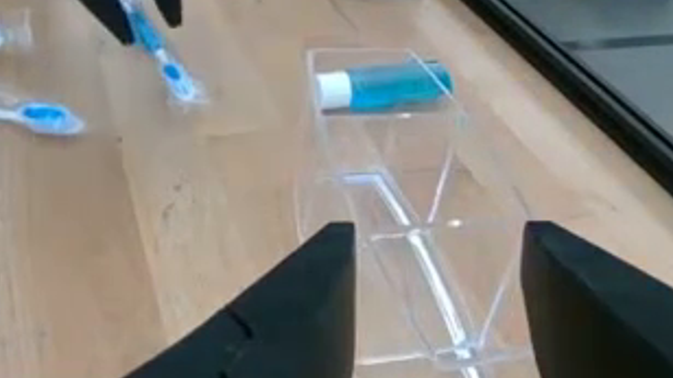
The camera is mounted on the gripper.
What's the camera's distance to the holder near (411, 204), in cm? 37.8
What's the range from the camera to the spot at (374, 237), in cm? 35.5
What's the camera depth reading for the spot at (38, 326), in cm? 29.2
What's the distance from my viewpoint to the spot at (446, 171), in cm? 40.4
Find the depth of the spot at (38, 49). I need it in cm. 44.5
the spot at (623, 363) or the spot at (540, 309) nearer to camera spot at (623, 363)
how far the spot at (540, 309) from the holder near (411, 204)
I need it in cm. 28.2
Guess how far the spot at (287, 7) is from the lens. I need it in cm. 53.8
